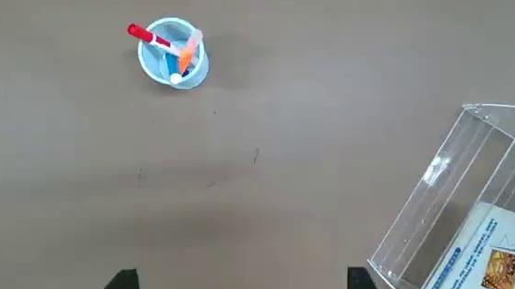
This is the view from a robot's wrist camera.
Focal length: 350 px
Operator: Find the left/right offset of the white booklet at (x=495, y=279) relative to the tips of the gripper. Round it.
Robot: right: 12 inches
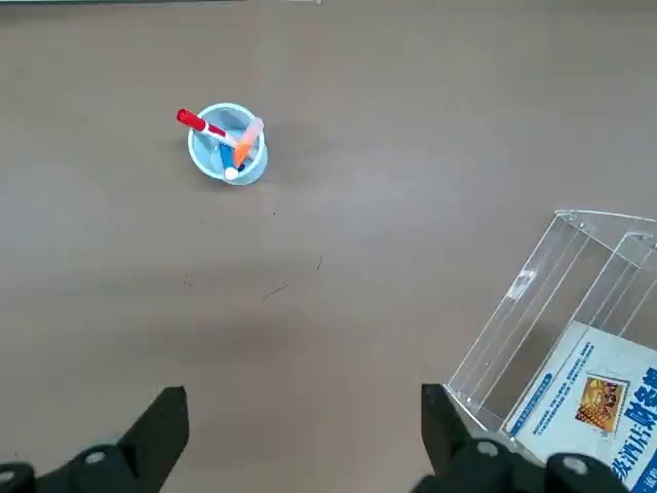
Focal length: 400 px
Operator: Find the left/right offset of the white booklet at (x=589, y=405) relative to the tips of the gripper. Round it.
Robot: right: 12 inches
